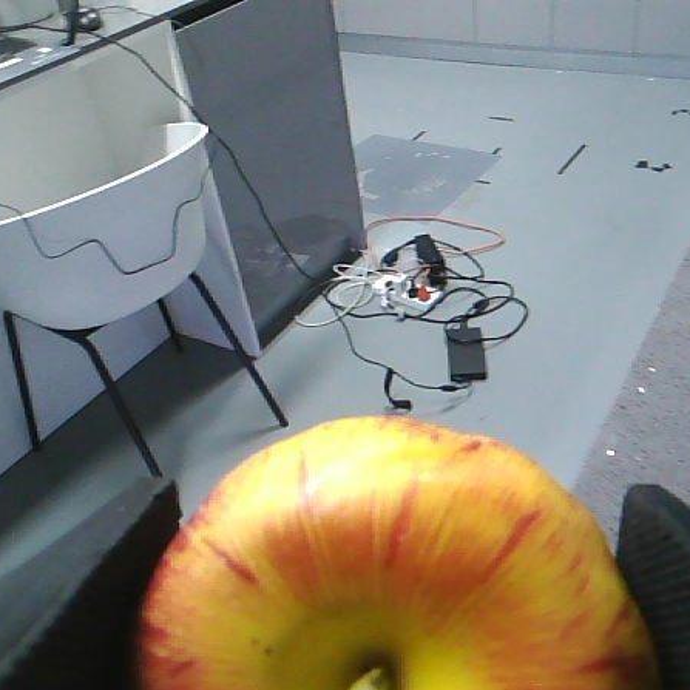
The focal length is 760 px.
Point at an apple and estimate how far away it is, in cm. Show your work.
Position in the image: (386, 578)
Edges: (153, 578), (621, 578)
Size in the image = 621 - 153 = 468 px
Real size ~ 5.9 cm
Distance from the camera = focal length * real size / size in the image = 760 * 5.9 / 468 = 9.6 cm
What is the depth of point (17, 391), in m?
1.864
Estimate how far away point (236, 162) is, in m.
1.914
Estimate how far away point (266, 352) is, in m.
2.178
